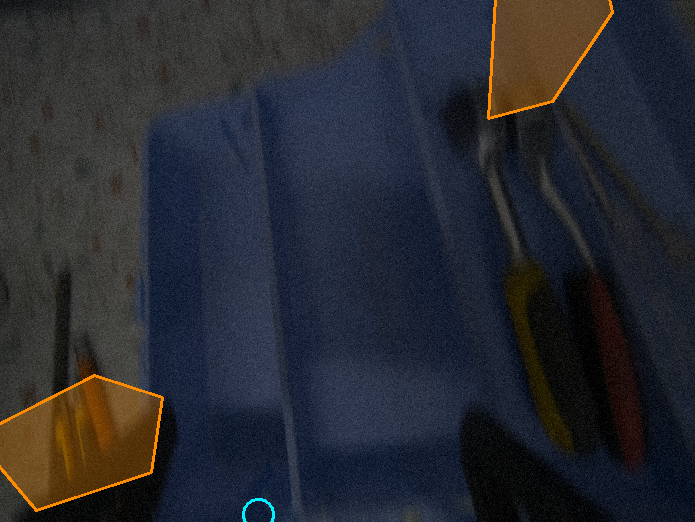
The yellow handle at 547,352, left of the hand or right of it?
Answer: right
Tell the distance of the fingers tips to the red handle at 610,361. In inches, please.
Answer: 4.3
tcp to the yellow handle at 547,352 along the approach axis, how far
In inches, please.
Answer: 0.8
